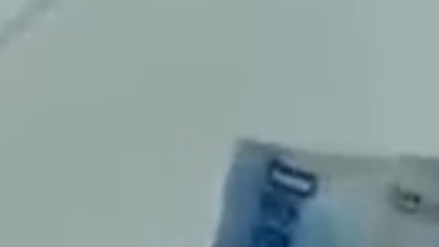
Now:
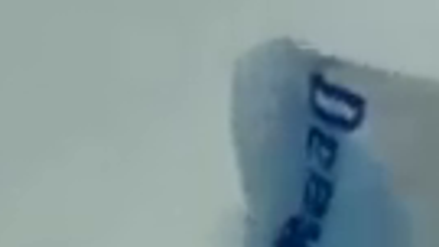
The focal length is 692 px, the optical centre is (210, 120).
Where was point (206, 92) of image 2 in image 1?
[225, 197]
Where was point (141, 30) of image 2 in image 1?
[170, 159]
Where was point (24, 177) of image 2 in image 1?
out of view
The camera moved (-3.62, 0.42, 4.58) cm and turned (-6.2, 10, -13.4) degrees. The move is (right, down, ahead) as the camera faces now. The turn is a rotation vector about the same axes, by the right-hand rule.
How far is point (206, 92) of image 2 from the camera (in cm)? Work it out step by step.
Match in image 1: (225, 197)
Lens distortion: small
With the camera's turn undone = (225, 197) rotated by (6.2, -10, 13.4) degrees = (95, 110)
Disparity in x = 95 − 206 = -111 px
Pixels from centre = 95 − 210 = -115 px
Depth = (focal length × move right − pixels from centre × move ahead) ÷ disparity = (692 × (-3.62) − (-115) × 4.58) ÷ (-111) = (-2505.04 − (-526.7)) ÷ (-111) = -1978.34 ÷ (-111) = 17.8 cm
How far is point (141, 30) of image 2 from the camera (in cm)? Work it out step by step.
Match in image 1: (170, 159)
Lens distortion: small
With the camera's turn undone = (170, 159) rotated by (6.2, -10, 13.4) degrees = (48, 60)
Disparity in x = 48 − 141 = -93 px
Pixels from centre = 48 − 210 = -162 px
Depth = (focal length × move right − pixels from centre × move ahead) ÷ disparity = (692 × (-3.62) − (-162) × 4.58) ÷ (-93) = (-2505.04 − (-741.96)) ÷ (-93) = -1763.08 ÷ (-93) = 19.0 cm
